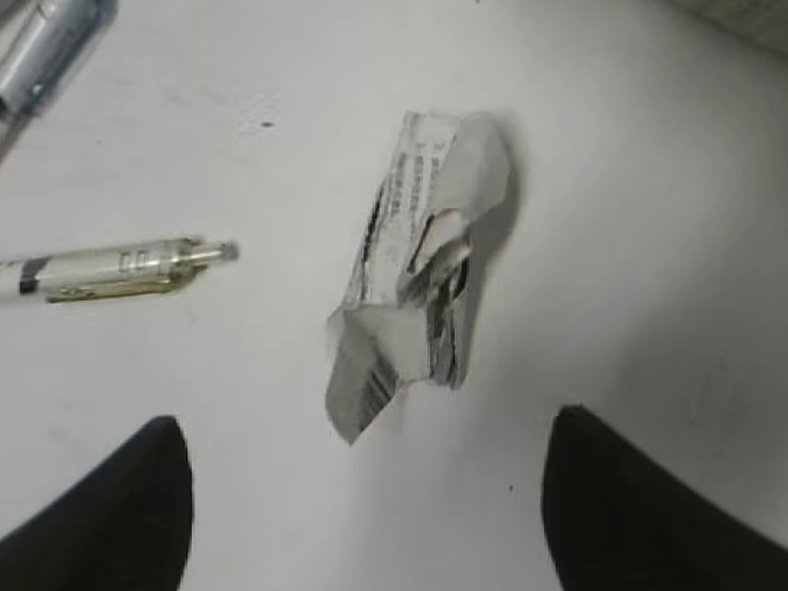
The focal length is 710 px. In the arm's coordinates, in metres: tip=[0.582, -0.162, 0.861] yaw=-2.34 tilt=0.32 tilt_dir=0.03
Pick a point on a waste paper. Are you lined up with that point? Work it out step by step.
Waste paper: at (416, 275)
Where the gripper would land: (426, 360)
Offset right in the picture: about -0.001 m
Offset up in the picture: about 0.025 m
Picture right, in the arm's axes = (cos(yaw), sin(yaw)) = (cos(-2.34), sin(-2.34)) = (-0.696, -0.718)
Picture up, in the arm's axes = (-sin(yaw), cos(yaw)) = (0.718, -0.696)
Move = offset right * picture right + offset up * picture up = -0.001 * (-0.696, -0.718) + 0.025 * (0.718, -0.696) = (0.019, -0.017) m
Goal = tip + move = (0.582, -0.162) + (0.019, -0.017) = (0.601, -0.179) m
Distance to move = sqrt(0.019^2 + (-0.017)^2) = 0.025 m
Lined up (within 0.02 m)? 0.025 >= 0.02, so no
